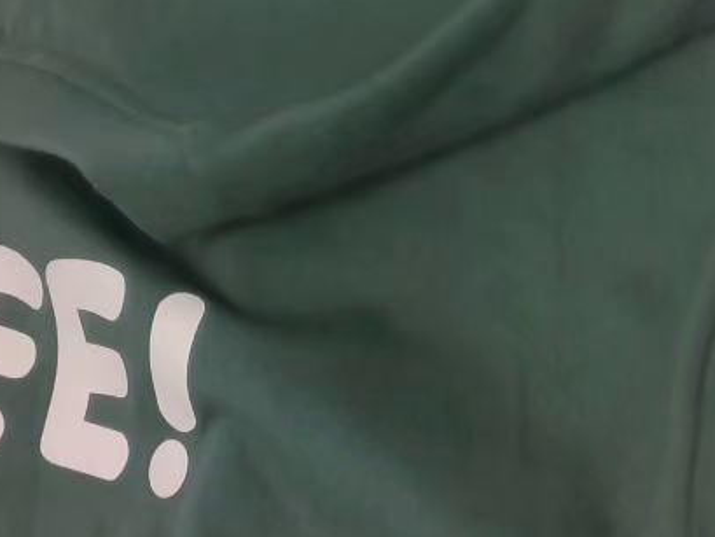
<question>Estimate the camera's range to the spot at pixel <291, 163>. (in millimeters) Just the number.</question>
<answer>258</answer>
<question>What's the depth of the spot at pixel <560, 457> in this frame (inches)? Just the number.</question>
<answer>8.8</answer>
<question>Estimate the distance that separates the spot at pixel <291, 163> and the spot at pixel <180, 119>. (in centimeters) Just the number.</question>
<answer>4.4</answer>
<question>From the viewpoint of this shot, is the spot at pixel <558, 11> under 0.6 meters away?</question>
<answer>Yep.</answer>
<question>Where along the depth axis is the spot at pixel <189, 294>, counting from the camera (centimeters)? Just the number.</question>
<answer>26.3</answer>
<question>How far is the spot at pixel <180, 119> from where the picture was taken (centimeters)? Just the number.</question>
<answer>28.5</answer>
